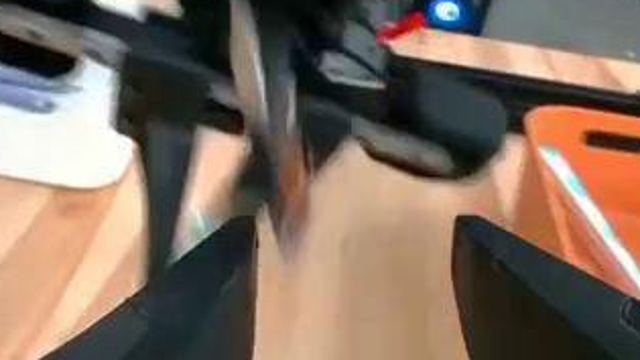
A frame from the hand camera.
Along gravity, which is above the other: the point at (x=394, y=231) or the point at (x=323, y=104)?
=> point at (x=323, y=104)
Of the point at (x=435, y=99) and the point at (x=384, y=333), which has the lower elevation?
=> point at (x=384, y=333)
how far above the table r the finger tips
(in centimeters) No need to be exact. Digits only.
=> 22
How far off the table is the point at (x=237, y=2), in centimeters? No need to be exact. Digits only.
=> 21
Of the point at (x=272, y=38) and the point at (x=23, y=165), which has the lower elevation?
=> point at (x=23, y=165)
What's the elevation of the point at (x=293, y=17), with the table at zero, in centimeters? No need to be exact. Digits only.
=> 20
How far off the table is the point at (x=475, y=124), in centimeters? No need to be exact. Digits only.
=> 18
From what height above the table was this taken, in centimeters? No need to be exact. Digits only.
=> 29
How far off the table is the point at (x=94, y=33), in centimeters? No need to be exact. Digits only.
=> 19
